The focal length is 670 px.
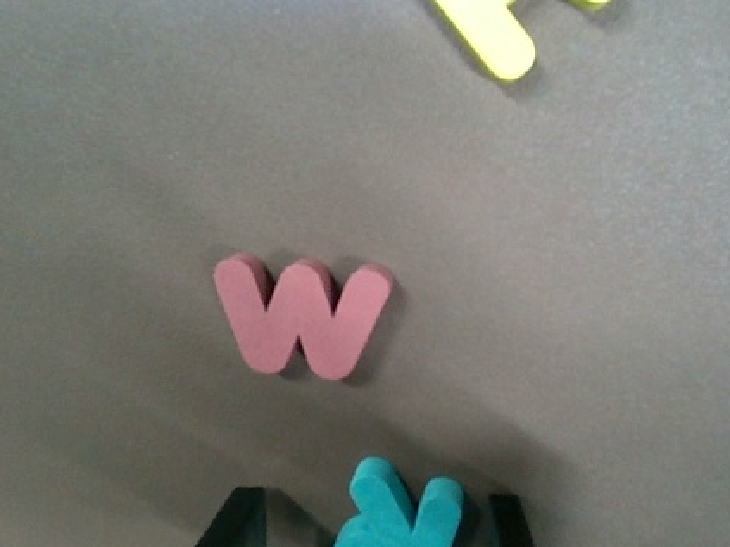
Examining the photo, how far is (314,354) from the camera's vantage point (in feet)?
0.455

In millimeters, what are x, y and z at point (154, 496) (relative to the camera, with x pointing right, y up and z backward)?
(-50, -53, -162)

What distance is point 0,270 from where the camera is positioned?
15.4 centimetres

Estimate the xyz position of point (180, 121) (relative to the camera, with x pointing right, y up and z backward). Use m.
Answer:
(-0.038, 0.031, -0.141)

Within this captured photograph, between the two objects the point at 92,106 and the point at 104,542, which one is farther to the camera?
the point at 104,542

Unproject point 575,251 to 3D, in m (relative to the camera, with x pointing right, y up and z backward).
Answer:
(0.043, 0.005, -0.134)

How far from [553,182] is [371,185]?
0.037m

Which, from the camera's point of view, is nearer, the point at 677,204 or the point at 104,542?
the point at 677,204

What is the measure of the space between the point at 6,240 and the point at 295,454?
3.13 inches

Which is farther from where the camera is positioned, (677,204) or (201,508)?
(201,508)

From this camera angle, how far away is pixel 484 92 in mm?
130

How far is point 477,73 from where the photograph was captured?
0.130 m

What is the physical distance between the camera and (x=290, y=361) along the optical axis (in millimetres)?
149

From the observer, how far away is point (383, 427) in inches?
5.86

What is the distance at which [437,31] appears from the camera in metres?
0.129

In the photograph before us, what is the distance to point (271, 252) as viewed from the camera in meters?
0.144

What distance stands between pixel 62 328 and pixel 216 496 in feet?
0.171

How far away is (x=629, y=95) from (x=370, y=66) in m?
0.051

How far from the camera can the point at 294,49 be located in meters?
0.134

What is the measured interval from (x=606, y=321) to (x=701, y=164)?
0.036 m

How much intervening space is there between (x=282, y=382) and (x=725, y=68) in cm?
11.1
